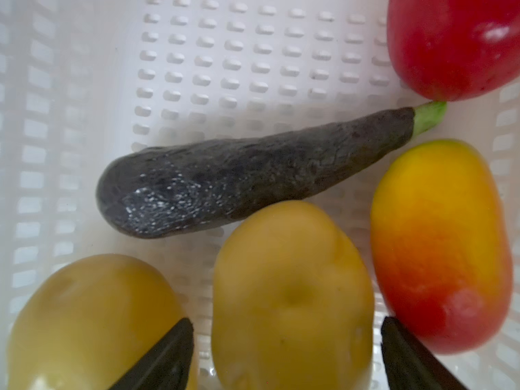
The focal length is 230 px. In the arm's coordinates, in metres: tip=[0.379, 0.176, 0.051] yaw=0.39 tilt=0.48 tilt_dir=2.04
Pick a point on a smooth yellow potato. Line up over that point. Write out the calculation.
Smooth yellow potato: at (292, 333)
Spot straight below the gripper: (285, 331)
Offset right in the picture ≈ 0.003 m
Offset up in the picture ≈ 0.011 m
Picture right, in the arm's axes = (cos(yaw), sin(yaw)) = (cos(0.39), sin(0.39)) = (0.925, 0.380)
Picture up, in the arm's axes = (-sin(yaw), cos(yaw)) = (-0.380, 0.925)
Move = offset right × picture right + offset up × picture up = 0.003 × (0.925, 0.380) + 0.011 × (-0.380, 0.925) = (-0.001, 0.011) m
Target = tip + move = (0.379, 0.176) + (-0.001, 0.011) = (0.378, 0.187) m
Distance to move = √((-0.001)² + 0.011²) = 0.011 m
Already lined up (within 0.02 m)? 0.011 < 0.02, so yes
